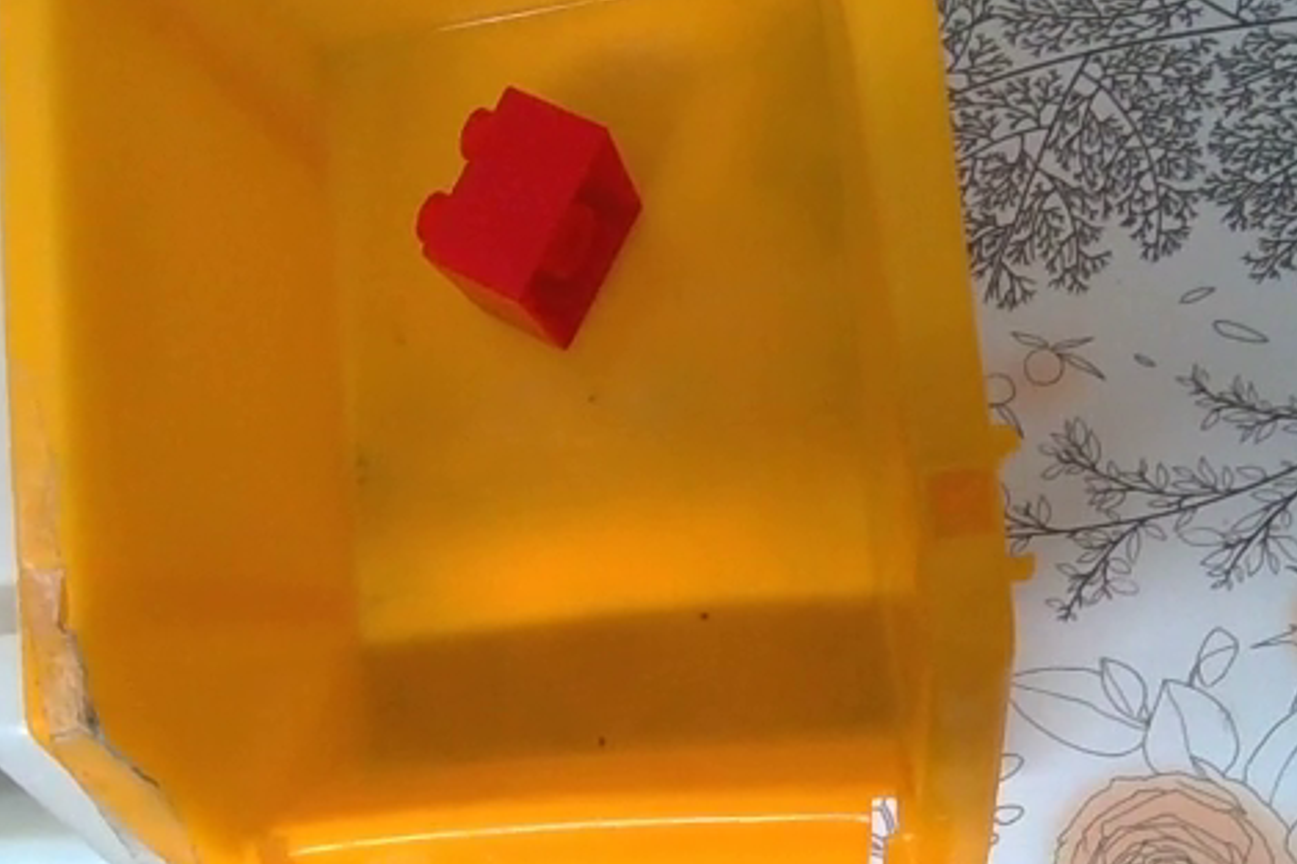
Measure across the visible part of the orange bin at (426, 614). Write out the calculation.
Real size ≈ 12.1 cm
Edges: (14, 432), (982, 393)
Size in the image = sqrt((982 - 14)^2 + (432 - 393)^2) = 969 px
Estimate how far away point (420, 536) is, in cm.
20.7
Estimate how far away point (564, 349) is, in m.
0.20
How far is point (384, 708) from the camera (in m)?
0.21
